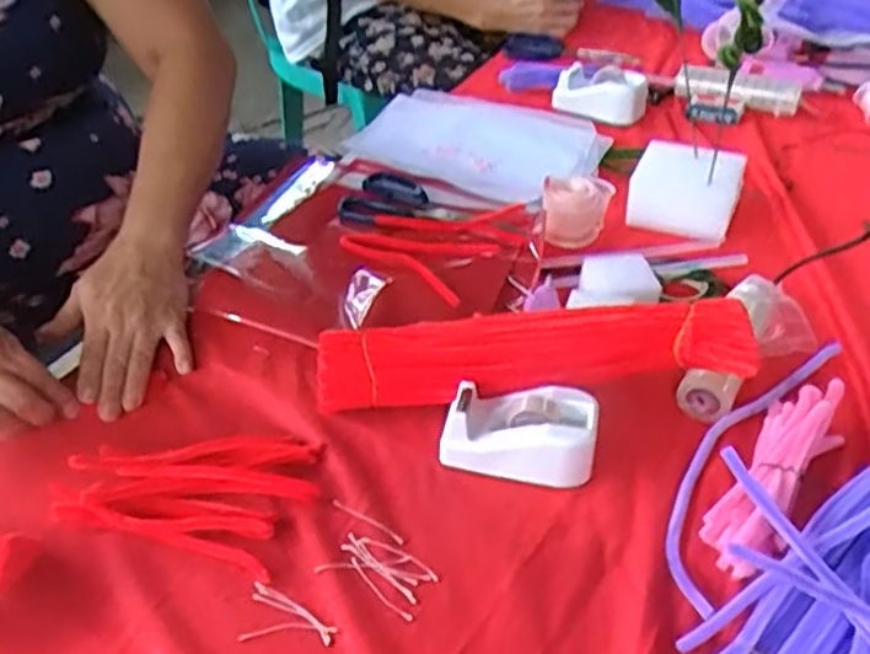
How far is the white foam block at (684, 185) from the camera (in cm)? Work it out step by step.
Opposite edges: (629, 180), (738, 200)
True size ≈ 10.0 cm
Size in pixels = sqrt((738 - 629)^2 + (200 - 180)^2) = 111 px
Focal length ≈ 820 px
Distance = focal length * true size / size in pixels = 820 * 10.0 / 111 = 73.9 cm
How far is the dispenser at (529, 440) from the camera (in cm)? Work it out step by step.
Opposite edges: (445, 420), (596, 443)
True size ≈ 10.1 cm
Size in pixels = sqrt((596 - 445)^2 + (443 - 420)^2) = 153 px
Distance = focal length * true size / size in pixels = 820 * 10.1 / 153 = 54.1 cm
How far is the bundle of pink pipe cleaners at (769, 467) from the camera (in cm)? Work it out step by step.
Opposite edges: (838, 378), (722, 569)
True size ≈ 14.2 cm
Size in pixels = sqrt((838 - 722)^2 + (569 - 378)^2) = 223 px
Distance = focal length * true size / size in pixels = 820 * 14.2 / 223 = 52.2 cm
